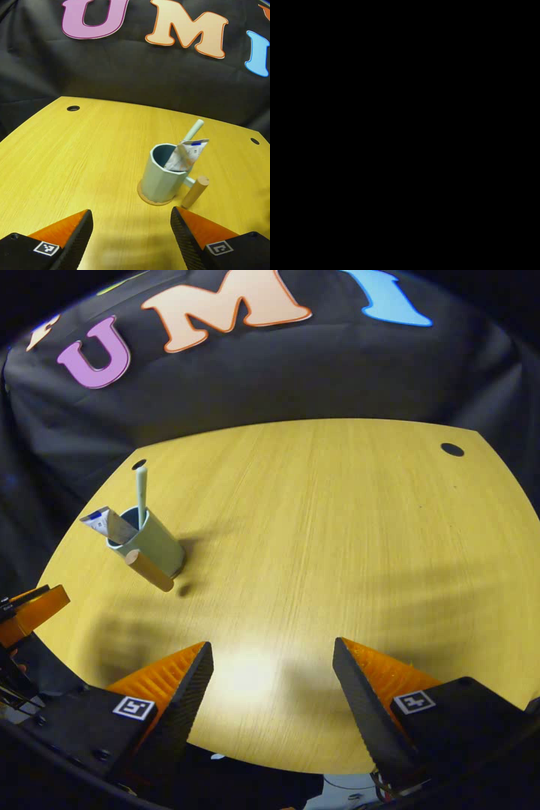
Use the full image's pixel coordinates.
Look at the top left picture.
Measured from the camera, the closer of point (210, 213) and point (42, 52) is point (210, 213).
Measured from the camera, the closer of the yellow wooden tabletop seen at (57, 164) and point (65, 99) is the yellow wooden tabletop seen at (57, 164).
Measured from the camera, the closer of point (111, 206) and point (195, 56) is point (111, 206).
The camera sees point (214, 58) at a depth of 47.0 cm.
